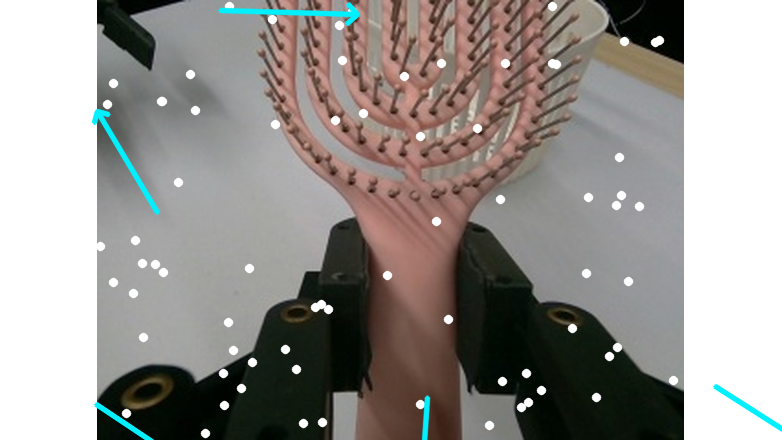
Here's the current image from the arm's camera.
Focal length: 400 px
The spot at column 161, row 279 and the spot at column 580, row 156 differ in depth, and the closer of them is the spot at column 161, row 279.
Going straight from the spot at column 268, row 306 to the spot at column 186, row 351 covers 1.9 in.
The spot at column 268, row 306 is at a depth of 8.6 in.
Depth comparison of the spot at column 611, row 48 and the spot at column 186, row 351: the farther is the spot at column 611, row 48.
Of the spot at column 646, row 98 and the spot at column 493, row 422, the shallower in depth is the spot at column 493, row 422.
